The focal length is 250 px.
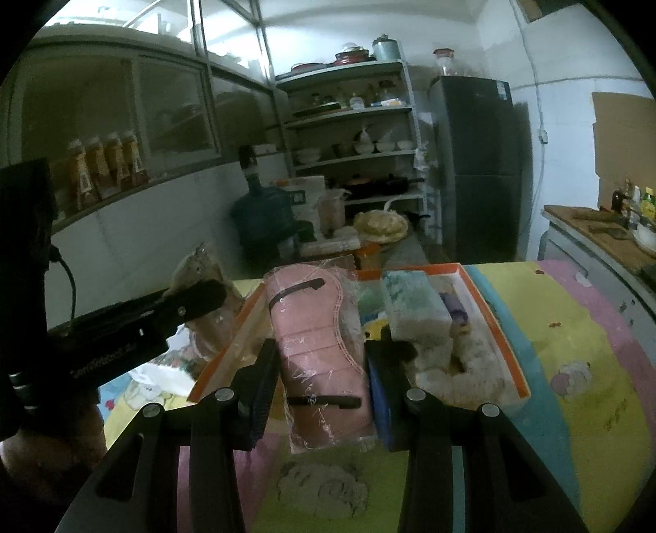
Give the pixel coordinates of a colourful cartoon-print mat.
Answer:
(574, 349)

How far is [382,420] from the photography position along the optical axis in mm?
73

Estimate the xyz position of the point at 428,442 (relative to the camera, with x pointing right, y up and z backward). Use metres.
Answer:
(0.028, -0.043, -0.052)

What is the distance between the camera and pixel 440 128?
4.884 feet

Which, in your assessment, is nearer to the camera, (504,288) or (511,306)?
(511,306)

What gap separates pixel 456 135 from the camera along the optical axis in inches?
52.02

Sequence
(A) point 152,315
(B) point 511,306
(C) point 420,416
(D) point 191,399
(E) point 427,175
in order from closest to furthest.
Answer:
(C) point 420,416 < (A) point 152,315 < (D) point 191,399 < (B) point 511,306 < (E) point 427,175

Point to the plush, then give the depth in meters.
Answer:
(197, 267), 0.144 meters

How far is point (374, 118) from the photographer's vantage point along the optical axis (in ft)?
5.72

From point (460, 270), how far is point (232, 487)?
35.2 centimetres

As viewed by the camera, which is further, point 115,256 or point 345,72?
point 345,72

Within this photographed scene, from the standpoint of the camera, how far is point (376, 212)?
4.036 ft

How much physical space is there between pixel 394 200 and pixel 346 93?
40.85 inches

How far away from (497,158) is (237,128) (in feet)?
5.81

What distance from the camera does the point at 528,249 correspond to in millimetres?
1680

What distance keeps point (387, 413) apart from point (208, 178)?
1.03 meters

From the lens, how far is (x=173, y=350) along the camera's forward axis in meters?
0.23

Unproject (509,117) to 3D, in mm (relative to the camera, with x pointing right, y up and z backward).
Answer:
(1331, 1153, -1125)

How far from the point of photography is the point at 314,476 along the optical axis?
0.495 feet
